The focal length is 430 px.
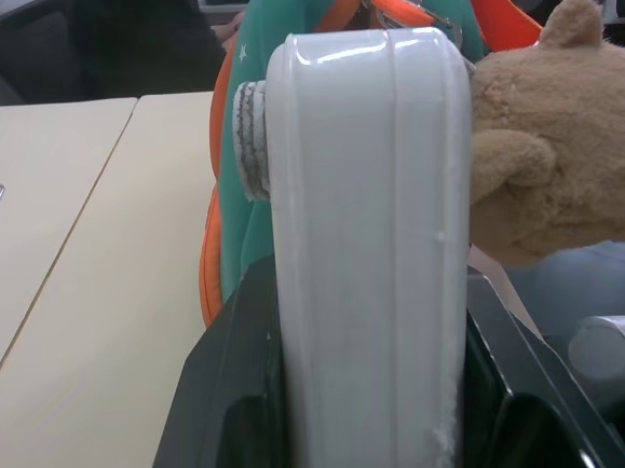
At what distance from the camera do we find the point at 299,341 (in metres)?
0.061

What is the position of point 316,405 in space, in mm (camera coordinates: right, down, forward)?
(1, 25, 62)

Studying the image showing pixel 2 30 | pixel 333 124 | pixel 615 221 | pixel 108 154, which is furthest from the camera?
pixel 2 30

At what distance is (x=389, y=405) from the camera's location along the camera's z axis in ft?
0.201

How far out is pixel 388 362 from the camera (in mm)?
61

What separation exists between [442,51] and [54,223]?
0.466 metres

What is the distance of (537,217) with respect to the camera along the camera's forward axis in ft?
0.414

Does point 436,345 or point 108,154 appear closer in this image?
point 436,345

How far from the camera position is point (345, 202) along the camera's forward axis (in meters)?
0.060

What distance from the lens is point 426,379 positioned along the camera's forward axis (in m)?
0.061

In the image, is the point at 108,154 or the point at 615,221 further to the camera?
the point at 108,154

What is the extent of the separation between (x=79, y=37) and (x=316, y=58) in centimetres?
101.1

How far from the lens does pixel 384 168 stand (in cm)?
5.9

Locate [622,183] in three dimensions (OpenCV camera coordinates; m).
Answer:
(0.087, -0.014, 0.121)

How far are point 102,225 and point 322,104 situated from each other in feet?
1.402

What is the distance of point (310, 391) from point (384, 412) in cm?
1.1

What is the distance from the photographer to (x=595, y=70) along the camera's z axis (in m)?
0.129
